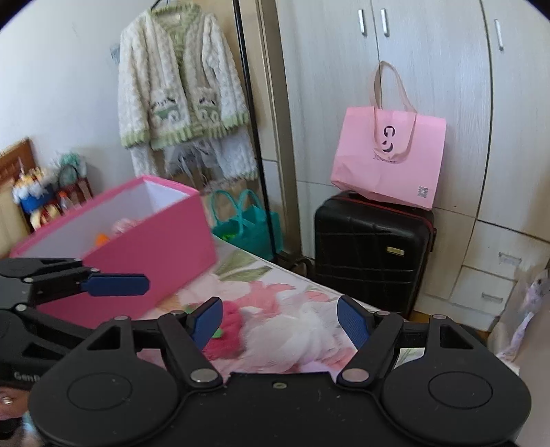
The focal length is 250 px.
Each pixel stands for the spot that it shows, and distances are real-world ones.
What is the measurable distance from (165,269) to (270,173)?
3.358ft

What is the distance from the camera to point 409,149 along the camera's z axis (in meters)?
0.59

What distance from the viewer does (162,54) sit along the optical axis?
0.71 meters

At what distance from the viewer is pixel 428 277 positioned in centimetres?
85.9

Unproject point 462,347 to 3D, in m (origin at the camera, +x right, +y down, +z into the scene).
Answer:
(0.060, 0.034, 0.063)

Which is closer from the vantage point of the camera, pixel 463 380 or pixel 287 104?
pixel 463 380

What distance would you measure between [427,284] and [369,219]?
1.472 ft

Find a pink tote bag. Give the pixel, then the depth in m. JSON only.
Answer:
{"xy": [388, 162], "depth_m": 0.629}

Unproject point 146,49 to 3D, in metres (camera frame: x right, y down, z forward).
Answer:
(-0.510, -0.748, 0.672)

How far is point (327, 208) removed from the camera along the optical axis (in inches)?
30.00

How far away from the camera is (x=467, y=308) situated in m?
0.80

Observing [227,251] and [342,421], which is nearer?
[342,421]

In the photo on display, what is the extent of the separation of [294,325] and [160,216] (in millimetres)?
185

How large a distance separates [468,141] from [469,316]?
0.69 m

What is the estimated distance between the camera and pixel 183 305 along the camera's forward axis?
0.29m

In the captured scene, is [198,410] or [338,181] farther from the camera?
[338,181]

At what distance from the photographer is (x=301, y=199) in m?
1.05

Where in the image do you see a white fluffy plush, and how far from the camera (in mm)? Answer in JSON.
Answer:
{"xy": [296, 339], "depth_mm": 194}

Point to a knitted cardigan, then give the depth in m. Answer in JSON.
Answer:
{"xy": [179, 93], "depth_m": 0.823}

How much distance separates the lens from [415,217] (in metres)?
0.64

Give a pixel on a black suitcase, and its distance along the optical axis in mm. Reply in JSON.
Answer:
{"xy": [371, 254], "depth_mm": 693}
